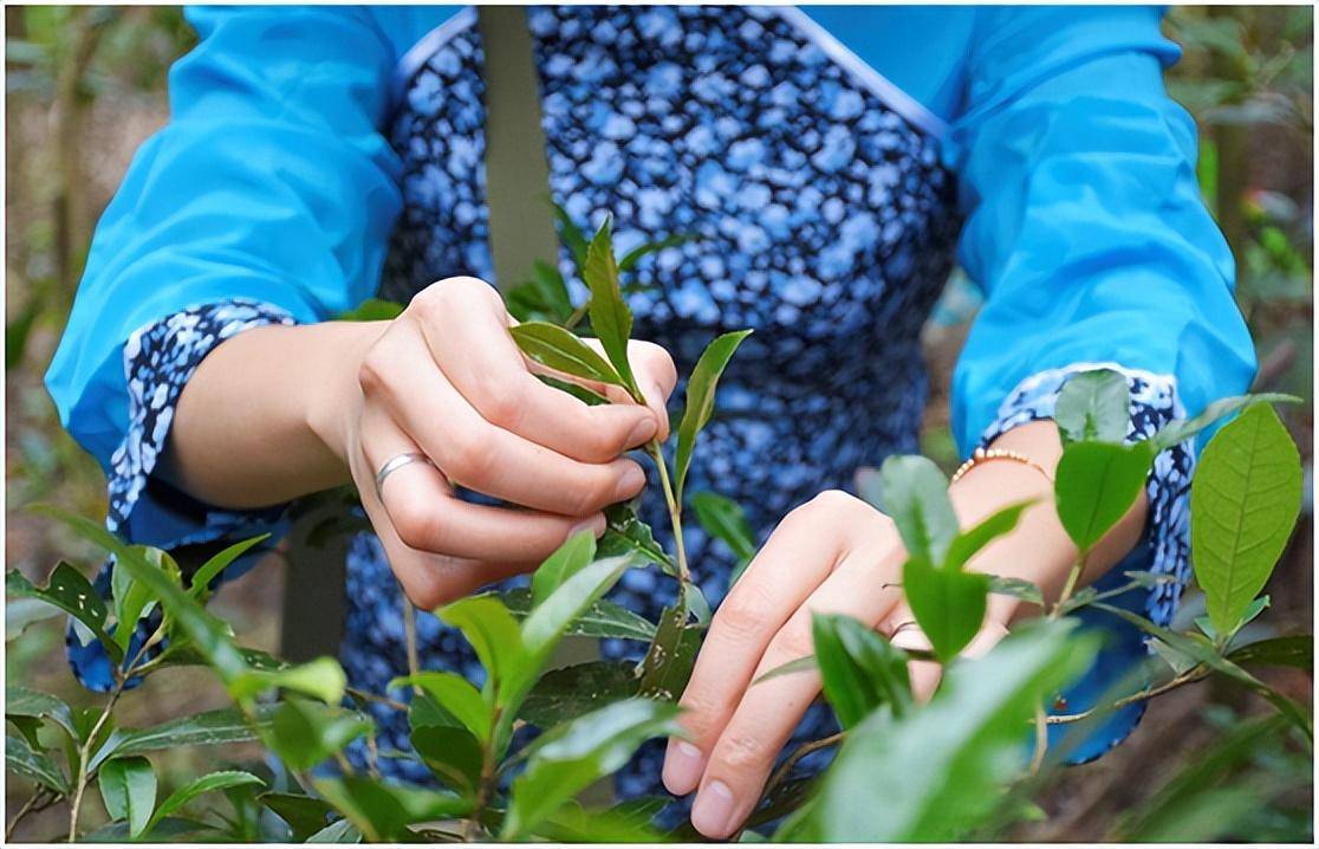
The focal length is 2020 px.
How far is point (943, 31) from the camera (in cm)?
109.4
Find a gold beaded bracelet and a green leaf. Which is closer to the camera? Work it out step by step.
Gold beaded bracelet: pixel (998, 455), depth ≈ 82.5 cm
Green leaf: pixel (1241, 510), depth ≈ 58.8 cm
Depths: 58.8 < 82.5
Answer: green leaf
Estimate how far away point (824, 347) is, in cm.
112.1
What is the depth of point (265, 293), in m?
0.969
